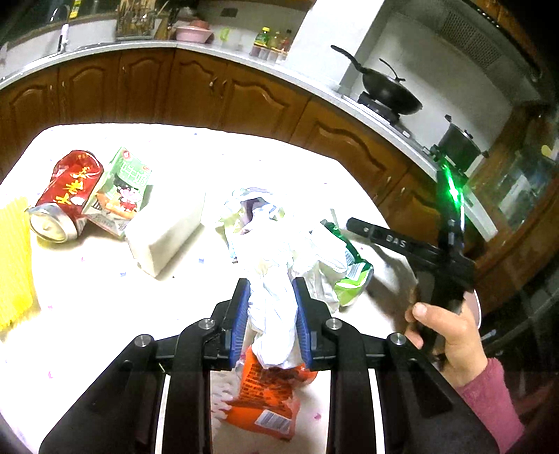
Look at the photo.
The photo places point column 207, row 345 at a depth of 7.0 cm.
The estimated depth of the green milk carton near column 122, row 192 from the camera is 16.5 cm.
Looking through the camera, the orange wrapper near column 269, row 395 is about 10.7 cm away.
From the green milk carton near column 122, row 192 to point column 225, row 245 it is 11.6 cm.
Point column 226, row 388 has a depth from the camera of 10.2 cm.
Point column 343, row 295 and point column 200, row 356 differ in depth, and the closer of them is point column 200, row 356.
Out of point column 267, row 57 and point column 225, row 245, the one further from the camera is point column 267, row 57.
